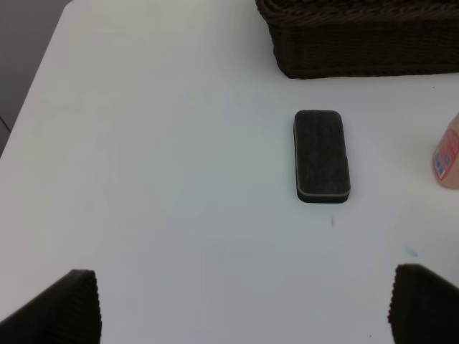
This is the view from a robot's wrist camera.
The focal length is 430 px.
the eraser horizontal offset from tool tip - 89 mm to the right
jaw tip to the pink bottle distance - 350 mm
the eraser ahead of fingertips along the tool axis - 308 mm
